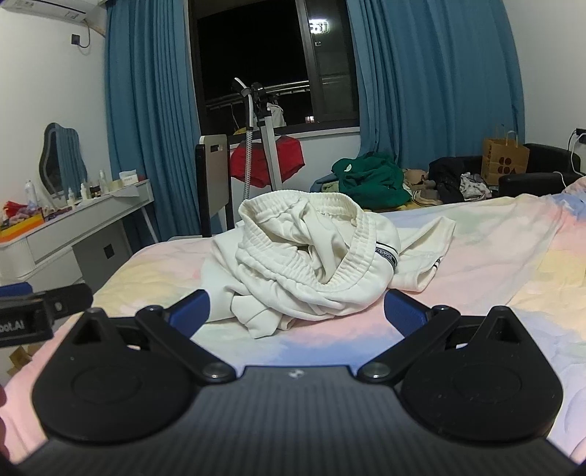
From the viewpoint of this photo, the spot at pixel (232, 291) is 36.7 cm away.
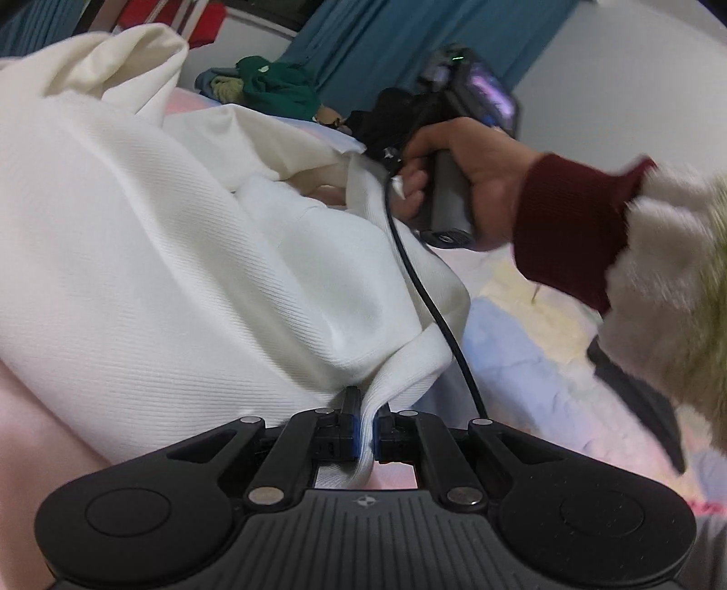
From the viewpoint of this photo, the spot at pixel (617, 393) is 56.7 cm away.
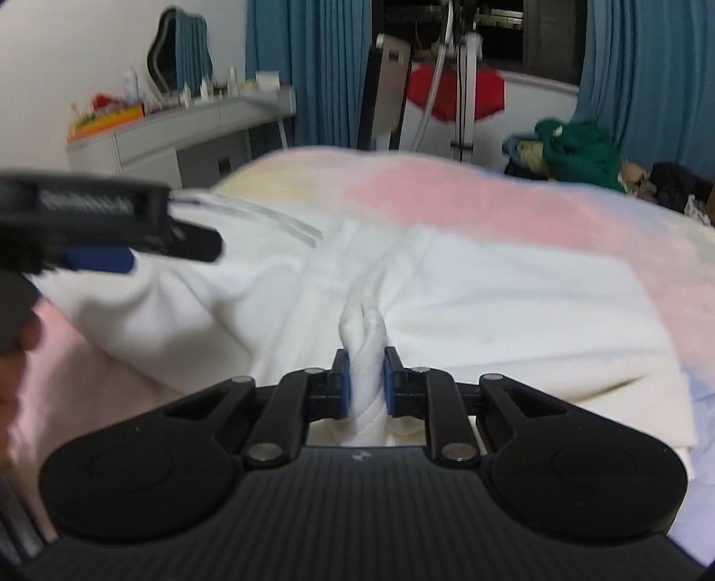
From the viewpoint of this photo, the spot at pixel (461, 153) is 103.7 cm away.
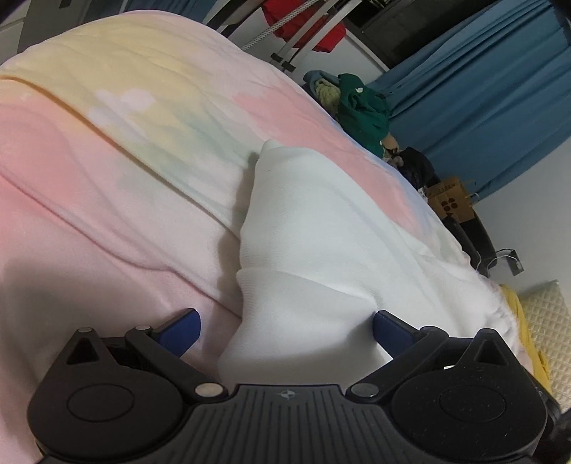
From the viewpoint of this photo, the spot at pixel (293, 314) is 12.0 cm away.
